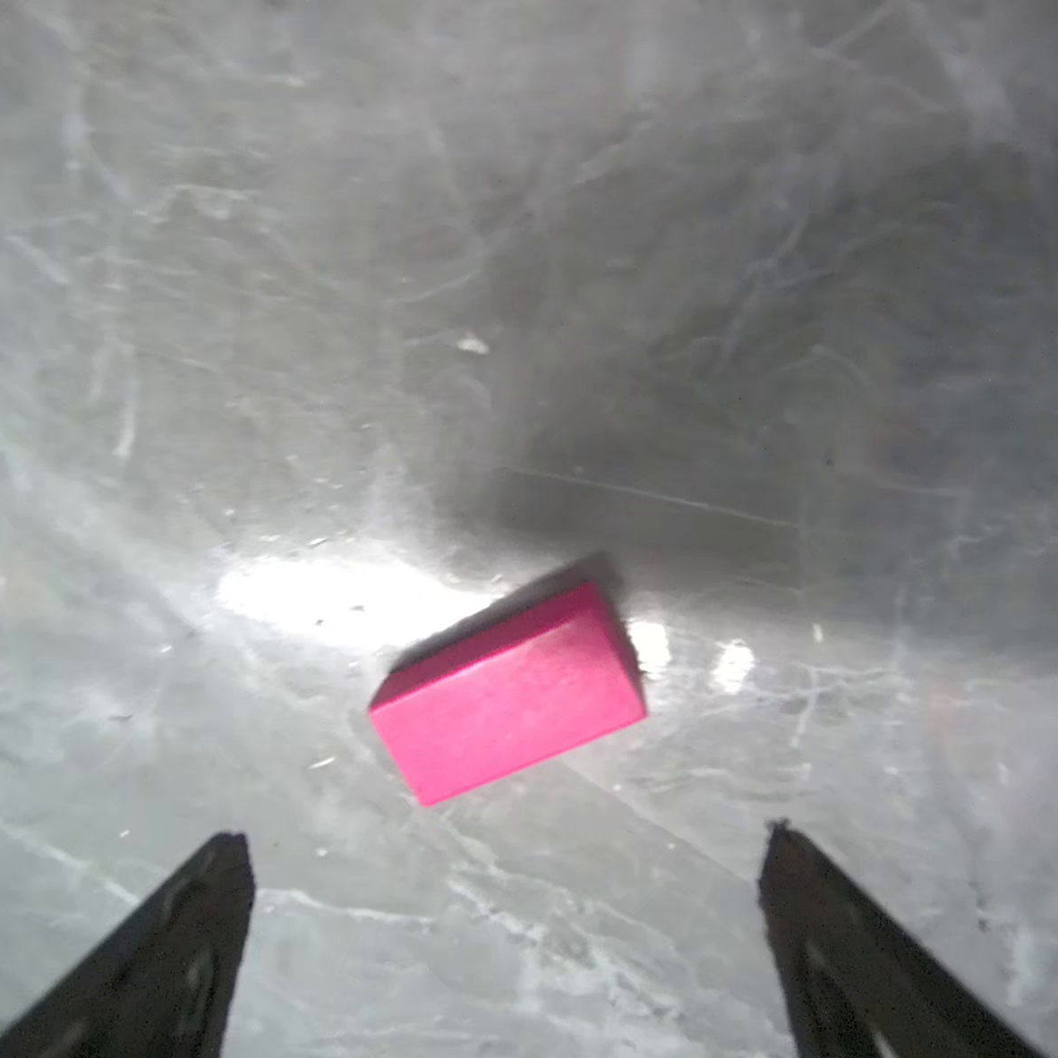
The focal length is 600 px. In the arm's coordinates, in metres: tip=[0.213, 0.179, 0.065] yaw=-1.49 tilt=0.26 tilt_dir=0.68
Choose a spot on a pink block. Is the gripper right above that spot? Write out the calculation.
Pink block: at (530, 687)
Spot straight below the gripper: (512, 710)
Gap right in the image ≈ 0.004 m
Gap up in the image ≈ 0.006 m
Image right, in the arm's axes = (cos(yaw), sin(yaw)) = (cos(-1.49), sin(-1.49)) = (0.081, -0.997)
Image up, in the arm's axes = (-sin(yaw), cos(yaw)) = (0.997, 0.081)
Move = gap right * image right + gap up * image up = 0.004 * (0.081, -0.997) + 0.006 * (0.997, 0.081) = (0.006, -0.004) m
Goal = tip + move = (0.213, 0.179) + (0.006, -0.004) = (0.219, 0.175) m
Length of the move = sqrt(0.006^2 + (-0.004)^2) = 0.007 m
Lined up (within 0.02 m)? 0.007 < 0.02, so yes
